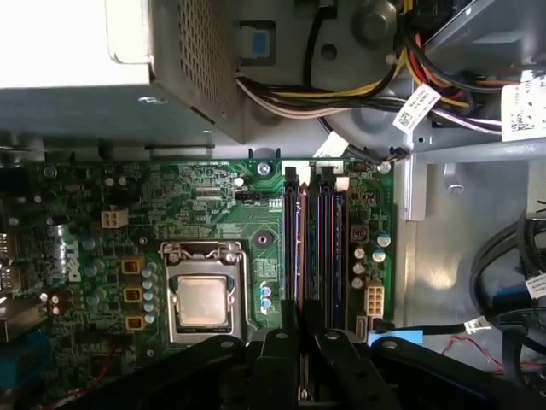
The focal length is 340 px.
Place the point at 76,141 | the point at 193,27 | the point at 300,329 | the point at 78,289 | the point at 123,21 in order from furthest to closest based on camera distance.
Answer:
the point at 78,289 > the point at 76,141 > the point at 300,329 > the point at 193,27 > the point at 123,21

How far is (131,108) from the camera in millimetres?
86

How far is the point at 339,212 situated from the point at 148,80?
147 mm

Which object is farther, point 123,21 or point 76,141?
point 76,141

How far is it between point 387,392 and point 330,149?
0.492 ft

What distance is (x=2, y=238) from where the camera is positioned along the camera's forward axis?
0.206 metres

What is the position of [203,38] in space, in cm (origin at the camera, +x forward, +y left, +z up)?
(10.3, 2.2, 5.3)

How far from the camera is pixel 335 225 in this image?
0.194 meters

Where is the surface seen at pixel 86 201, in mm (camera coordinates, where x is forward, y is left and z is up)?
(209, 116, 5)

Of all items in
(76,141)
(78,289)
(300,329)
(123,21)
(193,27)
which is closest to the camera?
(123,21)

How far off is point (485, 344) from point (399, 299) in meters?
0.066

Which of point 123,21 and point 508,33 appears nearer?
point 123,21

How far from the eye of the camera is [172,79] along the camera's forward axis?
7.2 centimetres

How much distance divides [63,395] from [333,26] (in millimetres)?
297

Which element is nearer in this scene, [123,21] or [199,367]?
[123,21]

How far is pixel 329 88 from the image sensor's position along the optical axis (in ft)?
0.677

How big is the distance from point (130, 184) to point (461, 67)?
0.200m

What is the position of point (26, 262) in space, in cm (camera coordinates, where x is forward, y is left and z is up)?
(21.4, 15.9, -3.5)

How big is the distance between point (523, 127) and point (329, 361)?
0.091 meters

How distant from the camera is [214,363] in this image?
9.6cm

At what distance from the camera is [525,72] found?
19.4 cm

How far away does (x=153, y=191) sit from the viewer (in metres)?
0.207

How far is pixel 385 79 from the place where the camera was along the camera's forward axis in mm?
190
